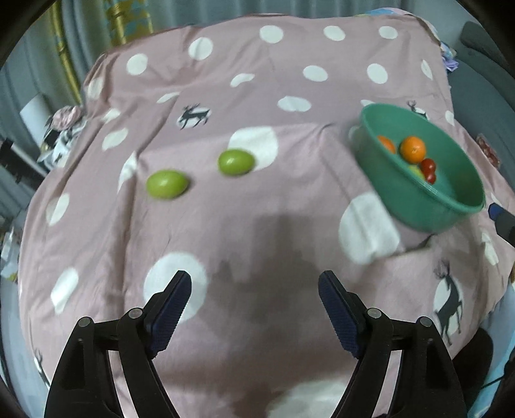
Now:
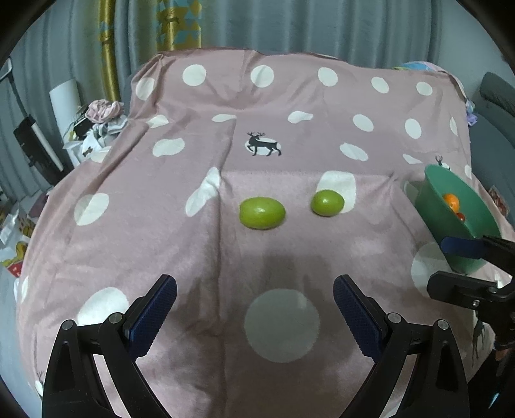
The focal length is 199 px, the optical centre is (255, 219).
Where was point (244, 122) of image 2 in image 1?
[185, 97]
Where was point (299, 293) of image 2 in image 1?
[193, 254]
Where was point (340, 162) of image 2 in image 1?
[272, 117]
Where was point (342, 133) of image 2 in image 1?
[286, 87]
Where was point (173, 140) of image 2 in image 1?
[119, 131]
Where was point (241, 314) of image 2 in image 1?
[143, 277]
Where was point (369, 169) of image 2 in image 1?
[304, 119]
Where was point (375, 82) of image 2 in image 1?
[329, 31]
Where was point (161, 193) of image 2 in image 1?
[103, 183]
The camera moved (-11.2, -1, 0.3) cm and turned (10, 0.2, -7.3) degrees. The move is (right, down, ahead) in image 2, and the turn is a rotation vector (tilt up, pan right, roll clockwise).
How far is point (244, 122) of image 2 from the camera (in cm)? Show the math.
Match in image 1: (185, 97)
Lens distortion: too large to triangulate
Estimated depth ≈ 44.1 cm
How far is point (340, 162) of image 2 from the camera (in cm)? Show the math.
Match in image 1: (272, 117)
Lens distortion: too large to triangulate
Estimated depth ≈ 34.0 cm
